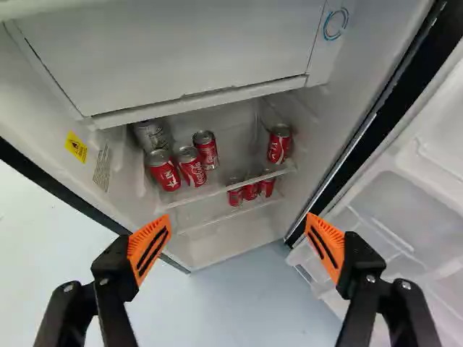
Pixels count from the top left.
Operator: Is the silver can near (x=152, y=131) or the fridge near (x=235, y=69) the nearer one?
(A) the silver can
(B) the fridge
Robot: (B) the fridge
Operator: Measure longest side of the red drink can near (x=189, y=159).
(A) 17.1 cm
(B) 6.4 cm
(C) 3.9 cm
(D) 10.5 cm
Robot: (D) 10.5 cm
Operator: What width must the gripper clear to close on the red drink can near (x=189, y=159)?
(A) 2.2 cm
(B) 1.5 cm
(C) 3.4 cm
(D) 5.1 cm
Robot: (D) 5.1 cm
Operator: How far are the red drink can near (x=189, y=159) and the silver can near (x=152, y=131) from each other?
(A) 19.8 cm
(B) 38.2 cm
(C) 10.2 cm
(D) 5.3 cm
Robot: (C) 10.2 cm
